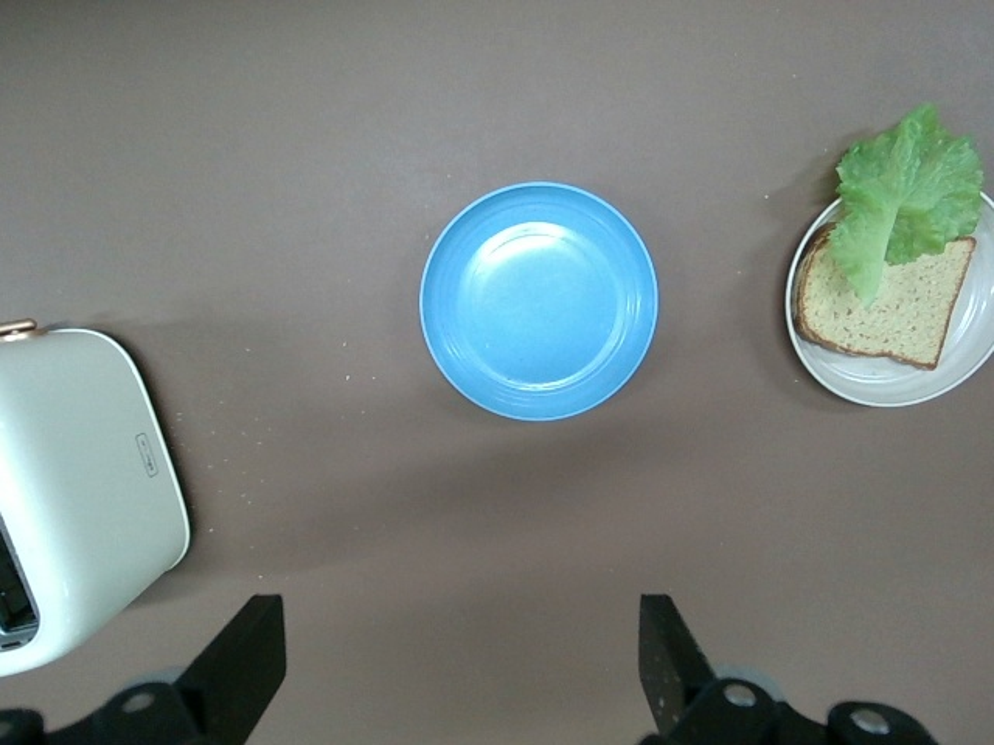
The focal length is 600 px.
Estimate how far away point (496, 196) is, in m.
0.487
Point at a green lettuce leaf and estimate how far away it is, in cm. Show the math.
Position in the image: (909, 182)
Edge pixels: (859, 141), (937, 252)
Size in pixels = √((937 - 859)² + (252 - 141)²) = 136 px
Actual size ≈ 11.0 cm
Distance = focal length × actual size / size in pixels = 600 × 11.0 / 136 = 48.5 cm
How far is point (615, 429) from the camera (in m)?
0.547
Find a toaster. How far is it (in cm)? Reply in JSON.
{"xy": [95, 523], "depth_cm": 42.9}
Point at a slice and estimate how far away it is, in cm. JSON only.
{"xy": [906, 325], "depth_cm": 51.0}
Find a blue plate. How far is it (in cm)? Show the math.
Position in the image: (539, 295)
Edge pixels: (421, 301), (657, 301)
Size in pixels = 657 - 421 = 236 px
Actual size ≈ 19.8 cm
Distance = focal length × actual size / size in pixels = 600 × 19.8 / 236 = 50.3 cm
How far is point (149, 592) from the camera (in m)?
0.572
